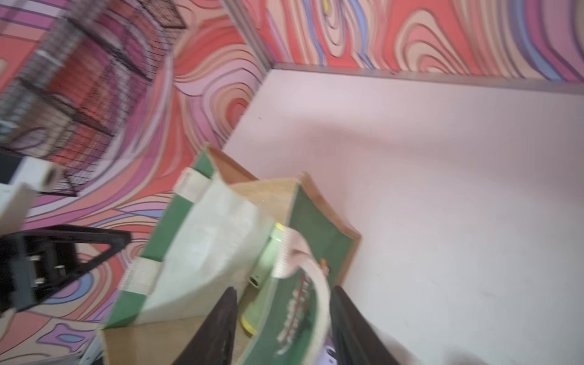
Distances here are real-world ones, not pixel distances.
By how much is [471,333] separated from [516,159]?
0.809 feet

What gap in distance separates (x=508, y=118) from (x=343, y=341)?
46.4 cm

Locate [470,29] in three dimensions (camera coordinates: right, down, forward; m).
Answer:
(0.303, -0.231, 0.331)

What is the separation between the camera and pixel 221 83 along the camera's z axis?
0.627 m

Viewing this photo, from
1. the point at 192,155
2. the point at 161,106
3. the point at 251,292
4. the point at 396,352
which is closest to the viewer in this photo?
the point at 396,352

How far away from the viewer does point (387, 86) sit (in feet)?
1.547

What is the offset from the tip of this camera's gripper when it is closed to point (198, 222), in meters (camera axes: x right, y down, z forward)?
(-0.124, 0.003, 0.203)

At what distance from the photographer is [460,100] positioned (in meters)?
0.386

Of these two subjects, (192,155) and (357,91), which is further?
(192,155)

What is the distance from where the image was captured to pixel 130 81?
46.8 centimetres

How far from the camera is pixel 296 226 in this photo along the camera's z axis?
208 millimetres

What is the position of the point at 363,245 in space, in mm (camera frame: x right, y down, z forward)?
(141, 104, 359)

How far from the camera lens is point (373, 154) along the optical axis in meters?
0.418

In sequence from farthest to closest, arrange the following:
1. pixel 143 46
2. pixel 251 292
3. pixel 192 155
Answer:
pixel 192 155
pixel 143 46
pixel 251 292

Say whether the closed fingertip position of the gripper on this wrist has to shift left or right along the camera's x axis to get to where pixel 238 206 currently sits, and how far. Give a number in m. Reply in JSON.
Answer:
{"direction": "left", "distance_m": 0.072}

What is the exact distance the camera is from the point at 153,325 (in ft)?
0.932

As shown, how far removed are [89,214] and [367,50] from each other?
0.758 meters

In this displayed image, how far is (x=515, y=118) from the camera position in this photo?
334mm

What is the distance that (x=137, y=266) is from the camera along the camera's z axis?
26.1 cm

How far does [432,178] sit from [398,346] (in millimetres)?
248

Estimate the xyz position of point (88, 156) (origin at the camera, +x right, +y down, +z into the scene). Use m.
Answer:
(-0.441, -0.054, 0.461)

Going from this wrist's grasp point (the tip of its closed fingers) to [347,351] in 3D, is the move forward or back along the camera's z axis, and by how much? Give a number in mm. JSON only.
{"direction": "back", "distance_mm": 21}

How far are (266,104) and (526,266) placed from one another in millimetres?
613

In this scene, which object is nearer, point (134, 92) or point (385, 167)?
point (385, 167)

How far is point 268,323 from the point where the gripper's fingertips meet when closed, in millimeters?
122

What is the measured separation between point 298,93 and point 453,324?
1.823 ft

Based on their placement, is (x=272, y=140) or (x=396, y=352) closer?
(x=396, y=352)
